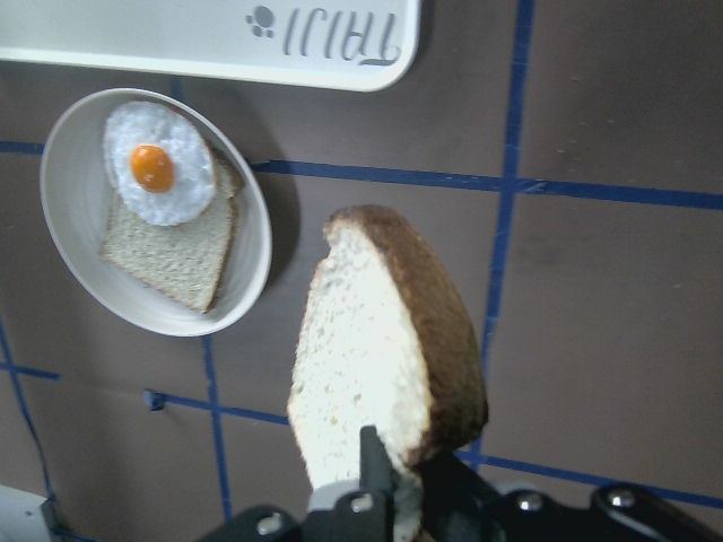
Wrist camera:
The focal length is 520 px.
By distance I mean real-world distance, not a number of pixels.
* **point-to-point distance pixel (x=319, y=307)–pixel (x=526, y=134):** 9 inches
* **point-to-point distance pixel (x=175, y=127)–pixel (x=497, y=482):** 15 inches
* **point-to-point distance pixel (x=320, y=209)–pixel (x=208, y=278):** 4 inches
